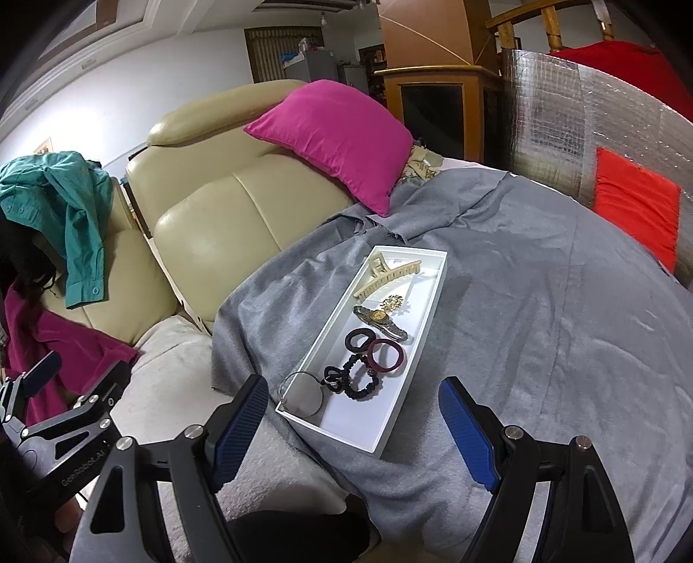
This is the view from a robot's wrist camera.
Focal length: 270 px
The distance from the camera to the wristwatch seen at x=380, y=321 is 401 mm.
The distance from the camera to the gold brooch seen at x=392, y=303 is 413 mm.
The distance from the camera to the grey blanket seen at x=520, y=325 is 353 mm.
The distance from the camera to the black scrunchie seen at x=361, y=383 is 345 mm.
The distance from the camera to pixel x=275, y=393 is 381 mm.
The distance from the camera to pixel x=568, y=348 is 310 mm.
The distance between the camera and pixel x=351, y=180 comes out to 547 mm.
The gold brooch seen at x=392, y=303 lies at a distance from the wristwatch seen at x=380, y=321 of about 36 mm.
